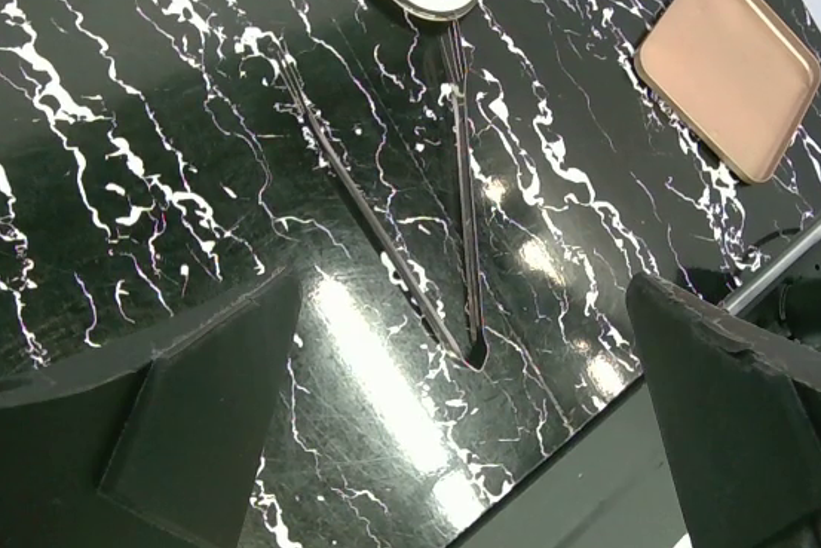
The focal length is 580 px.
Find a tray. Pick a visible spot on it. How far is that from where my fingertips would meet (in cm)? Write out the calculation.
Where the fingertips would meet: pixel (463, 284), depth ≈ 14.9 cm
Tray: pixel (731, 69), depth ≈ 59.2 cm
Ahead = object depth - fingertip depth = 59.2 - 14.9 = 44.3 cm
Right of the fingertips ≈ 26.9 cm
Down from the fingertips ≈ -16.3 cm
Total distance = √(ahead² + right² + down²) = √(44.3² + 26.9² + (-16.3)²) = 54.3 cm
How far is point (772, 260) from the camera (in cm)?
56.5
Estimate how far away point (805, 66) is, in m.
0.634
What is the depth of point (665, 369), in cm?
12.5
